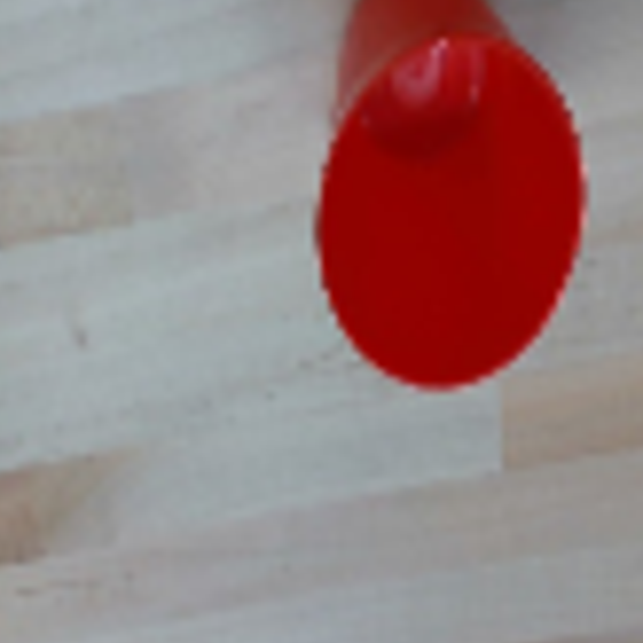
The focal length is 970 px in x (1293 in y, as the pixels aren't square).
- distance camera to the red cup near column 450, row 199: 13.2 in
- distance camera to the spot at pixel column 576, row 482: 16.4 in
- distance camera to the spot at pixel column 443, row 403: 15.7 in
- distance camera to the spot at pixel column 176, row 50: 12.9 in
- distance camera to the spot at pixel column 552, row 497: 16.5 in
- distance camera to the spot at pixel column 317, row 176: 13.8 in
